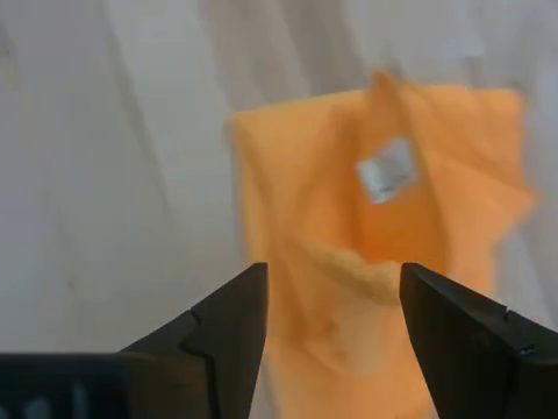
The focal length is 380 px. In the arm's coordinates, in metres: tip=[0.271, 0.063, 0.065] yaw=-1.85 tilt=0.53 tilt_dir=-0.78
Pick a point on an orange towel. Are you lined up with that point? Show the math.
Orange towel: at (381, 179)
Spot straight below the gripper: (285, 265)
Offset right in the image ≈ 0.039 m
Offset up in the image ≈ 0.038 m
Image right, in the arm's axes = (cos(yaw), sin(yaw)) = (cos(-1.85), sin(-1.85)) = (-0.276, -0.961)
Image up, in the arm's axes = (-sin(yaw), cos(yaw)) = (0.961, -0.276)
Move = offset right × image right + offset up × image up = 0.039 × (-0.276, -0.961) + 0.038 × (0.961, -0.276) = (0.026, -0.048) m
New position = tip + move = (0.271, 0.063) + (0.026, -0.048) = (0.297, 0.015) m
Length of the move = √(0.026² + (-0.048)²) = 0.055 m
Lined up (within 0.02 m)? 0.055 ≥ 0.02, so no
